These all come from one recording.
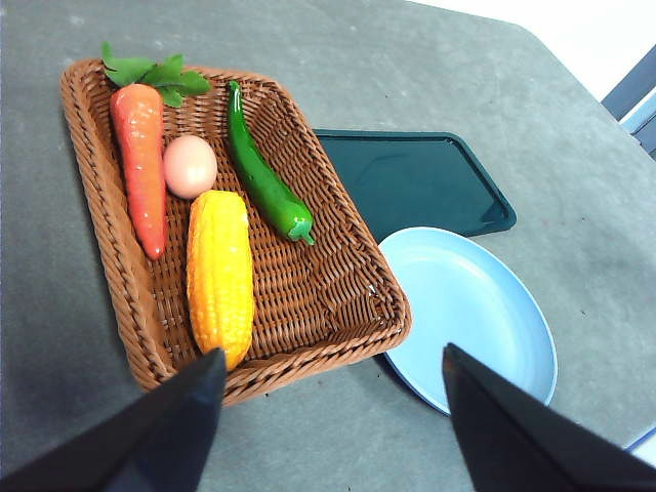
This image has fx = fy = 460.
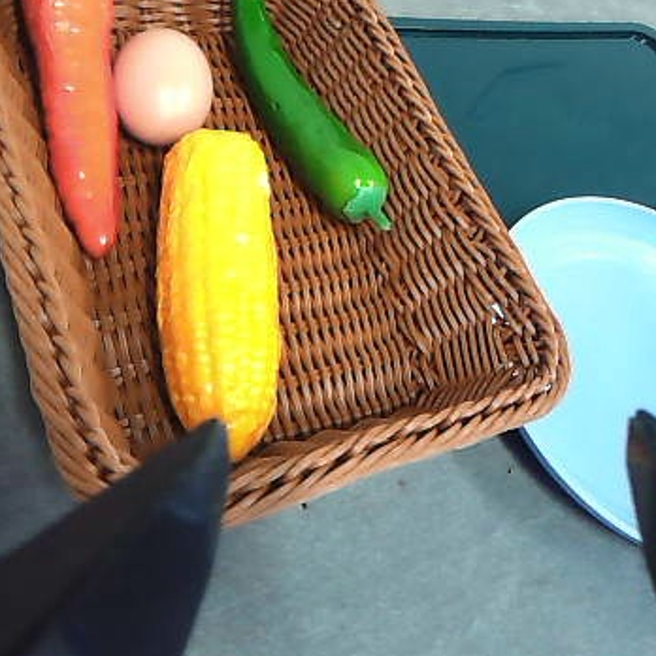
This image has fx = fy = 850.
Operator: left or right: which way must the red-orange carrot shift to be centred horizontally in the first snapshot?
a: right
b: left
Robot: a: right
